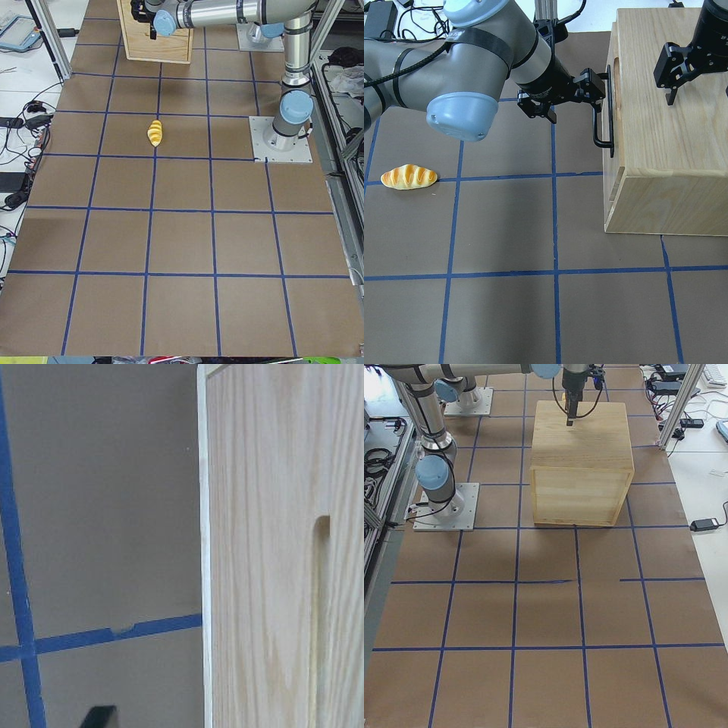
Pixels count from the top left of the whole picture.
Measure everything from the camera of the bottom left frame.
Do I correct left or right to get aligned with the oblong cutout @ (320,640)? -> right
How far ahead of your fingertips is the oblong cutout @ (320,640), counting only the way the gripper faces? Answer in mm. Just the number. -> 89
